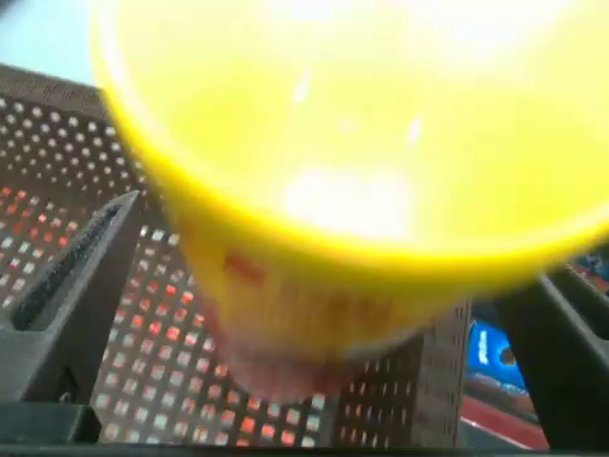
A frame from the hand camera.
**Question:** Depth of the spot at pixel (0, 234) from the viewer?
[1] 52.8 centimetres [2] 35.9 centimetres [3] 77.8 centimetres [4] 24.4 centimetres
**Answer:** 4

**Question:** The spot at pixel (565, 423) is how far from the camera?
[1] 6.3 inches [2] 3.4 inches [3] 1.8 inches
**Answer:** 2

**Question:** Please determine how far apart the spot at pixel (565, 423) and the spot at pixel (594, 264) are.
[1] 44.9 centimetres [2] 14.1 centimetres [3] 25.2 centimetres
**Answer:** 1

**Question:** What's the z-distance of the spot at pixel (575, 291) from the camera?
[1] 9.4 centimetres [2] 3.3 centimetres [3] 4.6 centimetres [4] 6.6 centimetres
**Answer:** 1

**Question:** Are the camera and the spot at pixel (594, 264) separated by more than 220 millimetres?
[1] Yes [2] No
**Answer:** 1

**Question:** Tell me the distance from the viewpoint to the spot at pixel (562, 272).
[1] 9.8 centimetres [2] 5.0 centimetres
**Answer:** 1

